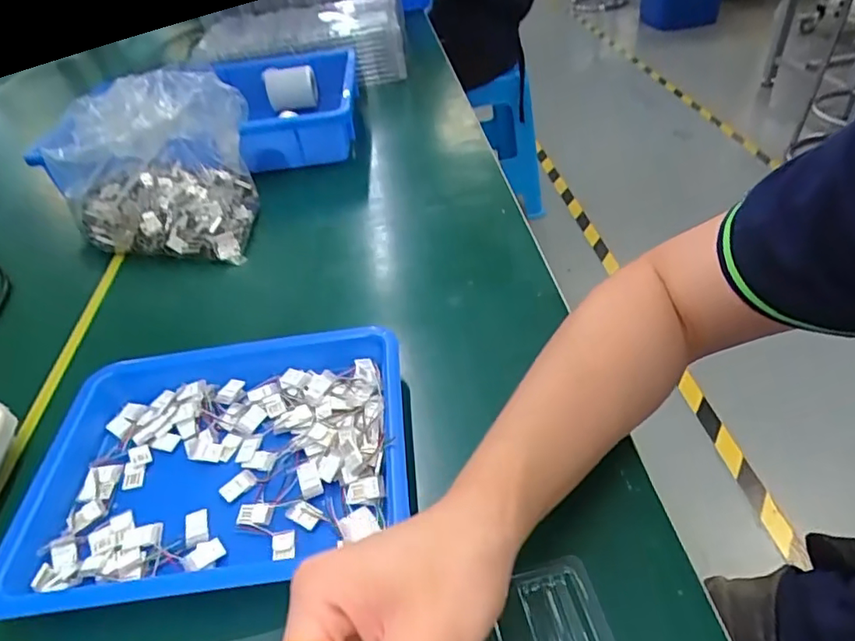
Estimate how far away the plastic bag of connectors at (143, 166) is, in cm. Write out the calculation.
Endpoints: (28, 163), (245, 164)
True span ≈ 20.6 cm
Apparent span = √((245 − 28)² + (164 − 163)²) = 217 px
Focal length ≈ 570 px
Depth = focal length × true span / apparent span = 570 × 20.6 / 217 = 54.1 cm
